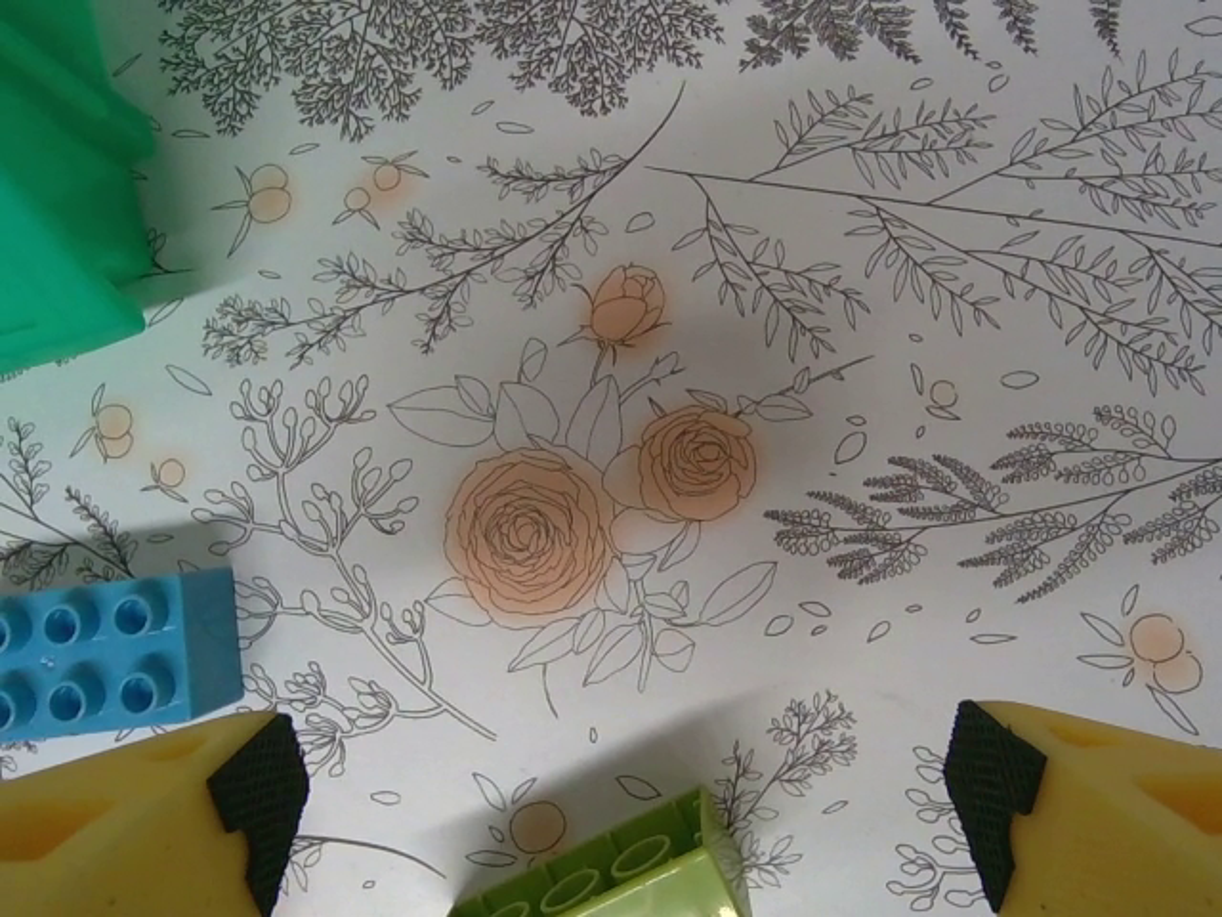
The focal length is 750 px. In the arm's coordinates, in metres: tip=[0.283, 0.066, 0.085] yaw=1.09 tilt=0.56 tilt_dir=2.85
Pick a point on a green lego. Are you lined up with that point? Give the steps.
Green lego: pixel (673, 860)
Spot straight below the gripper: (660, 654)
Gap right in the picture ≈ 0.003 m
Gap up in the picture ≈ -0.032 m
Picture right, in the arm's axes = (cos(yaw), sin(yaw)) = (cos(1.09), sin(1.09)) = (0.462, 0.887)
Picture up, in the arm's axes = (-sin(yaw), cos(yaw)) = (-0.887, 0.462)
Move = gap right · picture right + gap up · picture up = 0.003 · (0.462, 0.887) + (-0.032) · (-0.887, 0.462) = (0.030, -0.012) m
Goal = tip + move = (0.283, 0.066) + (0.030, -0.012) = (0.313, 0.054) m
Distance to move = √(0.030² + (-0.012)²) = 0.032 m
Lined up (within 0.02 m)? 0.032 ≥ 0.02, so no
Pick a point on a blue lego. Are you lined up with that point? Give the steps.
Blue lego: pixel (128, 654)
Spot straight below the gripper: (660, 654)
Gap right in the picture ≈ -0.112 m
Gap up in the picture ≈ 0.003 m
Picture right, in the arm's axes = (cos(yaw), sin(yaw)) = (cos(1.09), sin(1.09)) = (0.462, 0.887)
Picture up, in the arm's axes = (-sin(yaw), cos(yaw)) = (-0.887, 0.462)
Move = gap right · picture right + gap up · picture up = -0.112 · (0.462, 0.887) + 0.003 · (-0.887, 0.462) = (-0.054, -0.098) m
Goal = tip + move = (0.283, 0.066) + (-0.054, -0.098) = (0.229, -0.032) m
Distance to move = √((-0.054)² + (-0.098)²) = 0.112 m
Lined up (within 0.02 m)? 0.112 ≥ 0.02, so no
